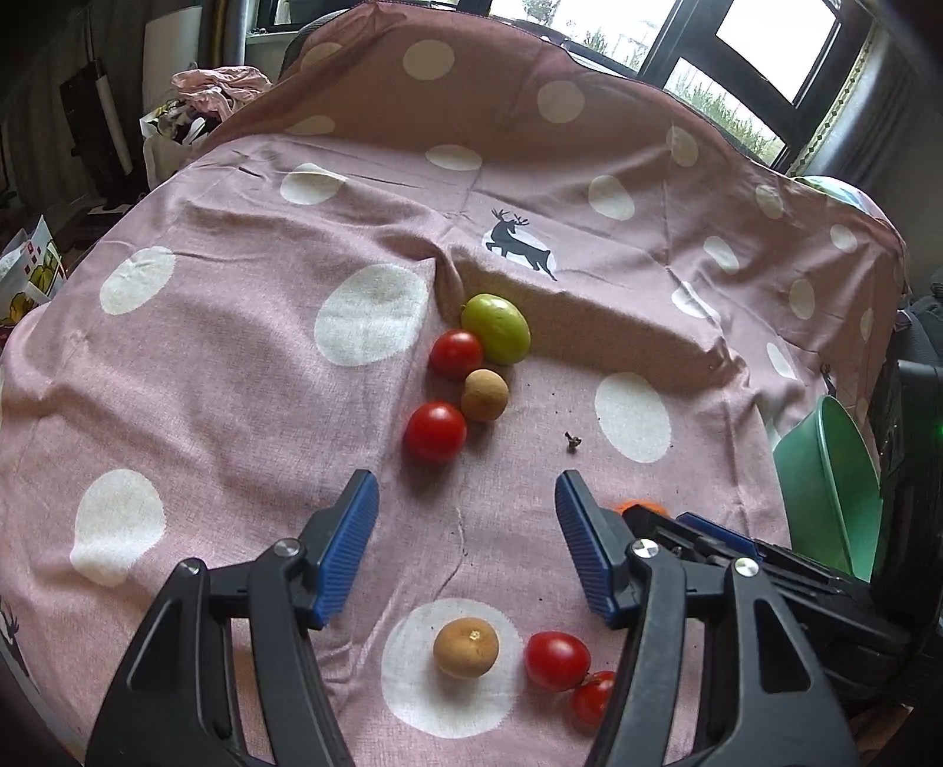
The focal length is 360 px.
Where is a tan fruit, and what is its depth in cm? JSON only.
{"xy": [466, 643], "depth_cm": 11.1}
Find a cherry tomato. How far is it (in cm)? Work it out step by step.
Pixel: (457, 353)
Edge pixels: (438, 373), (475, 336)
Span in pixels = sqrt((475 - 438)^2 + (373 - 336)^2) = 52 px
Real span ≈ 2.9 cm
Depth = focal length * real span / span in pixels = 360 * 2.9 / 52 = 20.1 cm
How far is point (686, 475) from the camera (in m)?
0.214
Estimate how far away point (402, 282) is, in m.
0.195
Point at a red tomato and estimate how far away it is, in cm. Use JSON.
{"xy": [558, 661], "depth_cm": 11.3}
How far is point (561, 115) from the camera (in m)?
0.374
